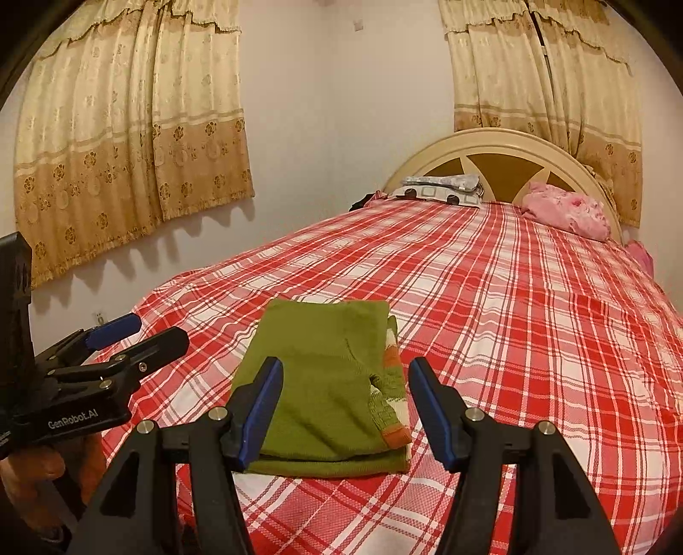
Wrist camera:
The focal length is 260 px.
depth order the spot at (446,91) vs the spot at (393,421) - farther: The spot at (446,91)
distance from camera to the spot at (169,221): 3.9 feet
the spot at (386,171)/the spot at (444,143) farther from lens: The spot at (386,171)
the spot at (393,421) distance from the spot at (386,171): 6.8 feet
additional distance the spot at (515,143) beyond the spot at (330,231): 0.9 feet
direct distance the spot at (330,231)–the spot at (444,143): 4.2 feet
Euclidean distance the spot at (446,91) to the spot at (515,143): 2.1 feet
